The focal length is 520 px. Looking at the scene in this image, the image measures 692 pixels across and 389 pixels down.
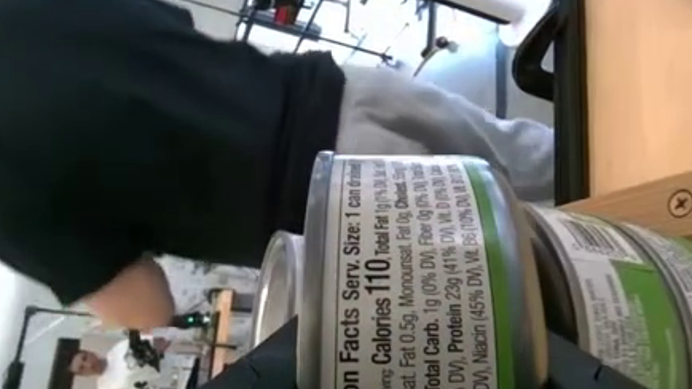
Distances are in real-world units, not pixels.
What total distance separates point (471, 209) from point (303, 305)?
3.0cm

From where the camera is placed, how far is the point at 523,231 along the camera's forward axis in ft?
0.263

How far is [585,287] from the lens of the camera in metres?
0.104

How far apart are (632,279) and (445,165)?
0.181ft

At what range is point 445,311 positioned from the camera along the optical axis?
7.0 centimetres

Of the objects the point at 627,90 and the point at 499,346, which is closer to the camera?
the point at 499,346

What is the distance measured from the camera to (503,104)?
2.063 meters

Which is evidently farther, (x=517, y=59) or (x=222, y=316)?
(x=222, y=316)

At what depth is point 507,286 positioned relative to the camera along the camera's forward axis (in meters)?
0.072

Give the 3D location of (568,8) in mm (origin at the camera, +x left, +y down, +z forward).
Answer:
(-197, -164, 458)

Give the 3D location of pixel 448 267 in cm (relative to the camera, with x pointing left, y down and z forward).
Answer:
(-1.5, 1.0, 7.3)

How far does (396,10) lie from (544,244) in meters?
3.531

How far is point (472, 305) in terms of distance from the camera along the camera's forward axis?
0.070 meters

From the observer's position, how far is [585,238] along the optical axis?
4.59 inches

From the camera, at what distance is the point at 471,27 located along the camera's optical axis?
2.434 metres

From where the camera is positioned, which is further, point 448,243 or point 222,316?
point 222,316

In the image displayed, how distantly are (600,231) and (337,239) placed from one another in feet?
0.255

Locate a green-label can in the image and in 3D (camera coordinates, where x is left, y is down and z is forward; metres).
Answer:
(420,314), at (-0.010, 0.017, 0.070)
